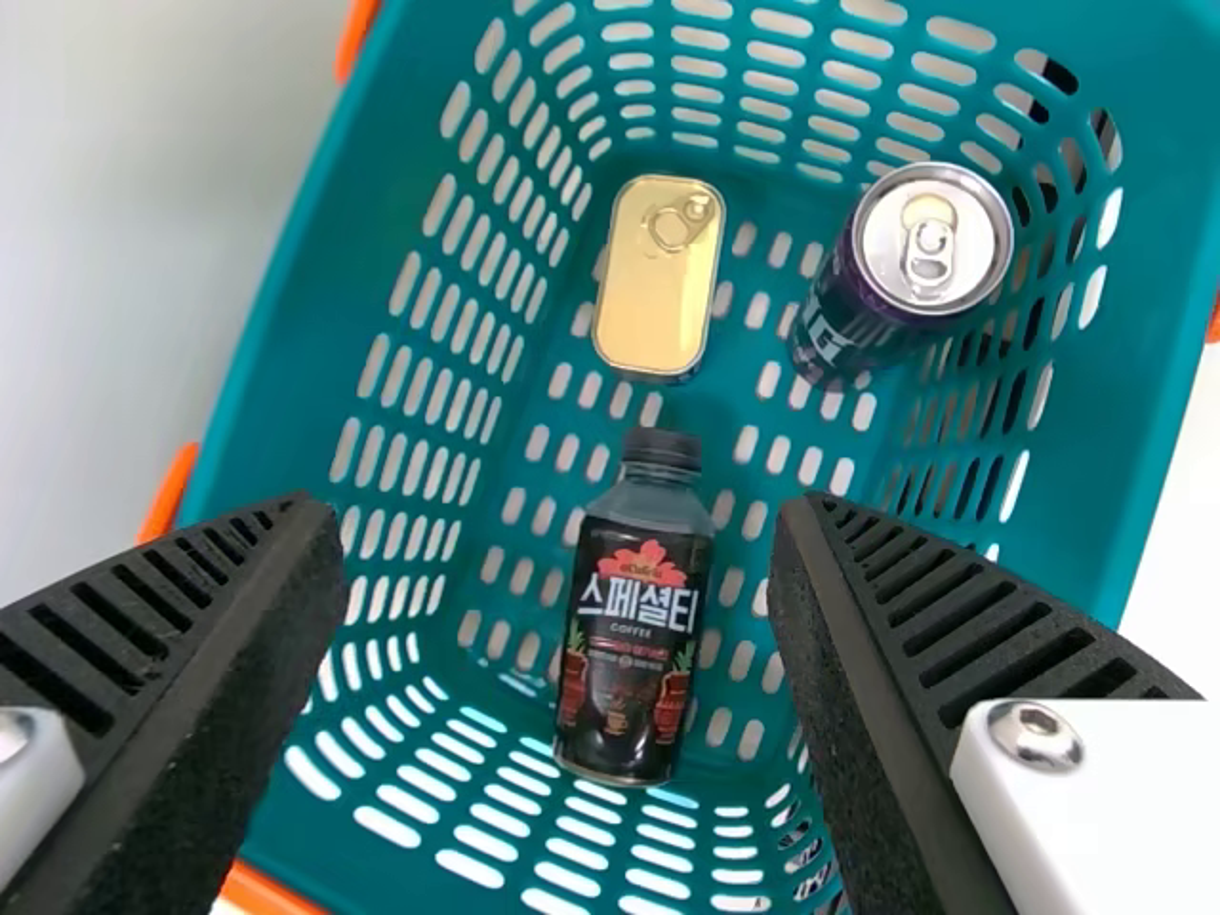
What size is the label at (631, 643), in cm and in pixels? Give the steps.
Physical size ≈ 11.1 cm
Opposite edges: (611, 778), (648, 531)
Apparent size = √((648 - 611)² + (778 - 531)²) = 250 px
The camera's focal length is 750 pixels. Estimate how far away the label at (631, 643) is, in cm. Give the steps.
Distance from the camera = focal length · physical size / apparent size = 750 · 11.1 / 250 = 33.3 cm
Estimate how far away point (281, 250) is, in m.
0.223
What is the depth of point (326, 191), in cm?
22.7
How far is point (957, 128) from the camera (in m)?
0.320
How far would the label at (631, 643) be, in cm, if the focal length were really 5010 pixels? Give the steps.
Distance from the camera = focal length · physical size / apparent size = 5010 · 11.1 / 250 = 222.4 cm
